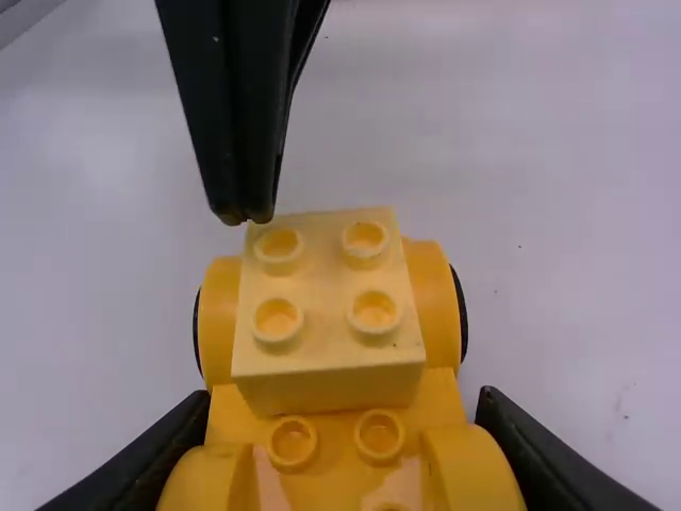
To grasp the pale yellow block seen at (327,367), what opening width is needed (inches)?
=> The pale yellow block seen at (327,367) measures 1.3 inches across.
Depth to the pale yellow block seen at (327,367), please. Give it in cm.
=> Seen from the camera, the pale yellow block seen at (327,367) lies at a depth of 7.1 centimeters.
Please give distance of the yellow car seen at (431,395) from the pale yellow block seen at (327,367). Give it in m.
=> A string stretched from the yellow car seen at (431,395) to the pale yellow block seen at (327,367) would measure 0.027 meters.
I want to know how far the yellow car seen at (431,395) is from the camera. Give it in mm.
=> Along the camera's viewing axis, the yellow car seen at (431,395) is 86 millimeters out.
